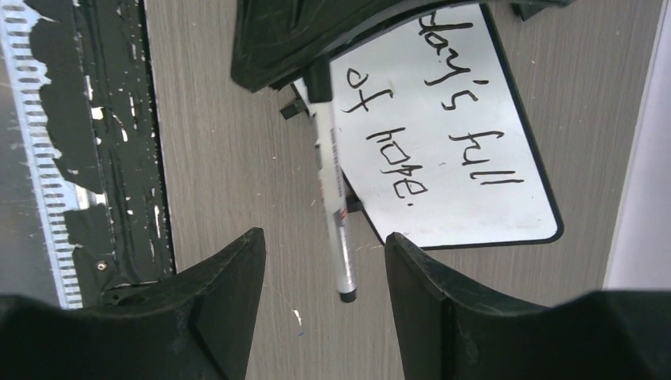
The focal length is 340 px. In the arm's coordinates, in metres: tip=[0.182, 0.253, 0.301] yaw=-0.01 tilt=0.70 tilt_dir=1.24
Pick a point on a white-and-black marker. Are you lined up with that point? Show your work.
White-and-black marker: at (317, 73)
Spot straight below the gripper: (267, 161)
Offset right in the image ≈ -0.003 m
Offset up in the image ≈ 0.067 m
Image right, in the arm's axes = (cos(yaw), sin(yaw)) = (cos(-0.01), sin(-0.01)) = (1.000, -0.010)
Image up, in the arm's axes = (-sin(yaw), cos(yaw)) = (0.010, 1.000)
Move = offset right × image right + offset up × image up = -0.003 × (1.000, -0.010) + 0.067 × (0.010, 1.000) = (-0.002, 0.067) m
Target = tip + move = (0.182, 0.253) + (-0.002, 0.067) = (0.180, 0.320) m
Distance to move = √((-0.002)² + 0.067²) = 0.067 m
Lined up (within 0.02 m)? 0.067 ≥ 0.02, so no
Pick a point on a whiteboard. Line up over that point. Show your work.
Whiteboard: at (443, 170)
Spot straight below the gripper: (267, 161)
Offset right in the image ≈ 0.166 m
Offset up in the image ≈ -0.001 m
Image right, in the arm's axes = (cos(yaw), sin(yaw)) = (cos(-0.01), sin(-0.01)) = (1.000, -0.010)
Image up, in the arm's axes = (-sin(yaw), cos(yaw)) = (0.010, 1.000)
Move = offset right × image right + offset up × image up = 0.166 × (1.000, -0.010) + (-0.001) × (0.010, 1.000) = (0.166, -0.003) m
Target = tip + move = (0.182, 0.253) + (0.166, -0.003) = (0.348, 0.250) m
Distance to move = √(0.166² + (-0.003)²) = 0.166 m
Lined up to begin with (within 0.02 m)? 0.166 ≥ 0.02, so no
